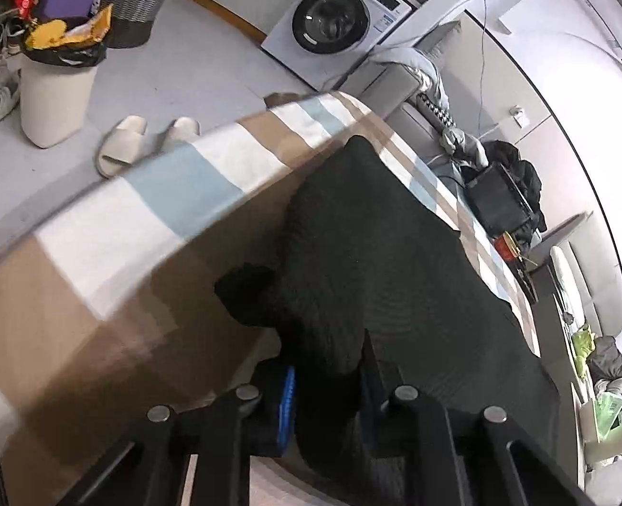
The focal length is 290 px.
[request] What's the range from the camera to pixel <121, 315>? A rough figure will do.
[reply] 0.12 m.
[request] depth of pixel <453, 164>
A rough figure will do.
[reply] 1.47 m.
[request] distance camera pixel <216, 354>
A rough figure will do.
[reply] 0.15 m.
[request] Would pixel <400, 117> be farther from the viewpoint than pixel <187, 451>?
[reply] Yes.
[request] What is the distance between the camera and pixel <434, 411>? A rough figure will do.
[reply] 0.07 m.
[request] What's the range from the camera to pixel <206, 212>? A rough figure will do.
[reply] 0.19 m.
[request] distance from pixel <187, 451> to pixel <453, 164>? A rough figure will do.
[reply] 1.73 m.
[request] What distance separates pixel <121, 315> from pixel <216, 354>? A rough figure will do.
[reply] 0.05 m.
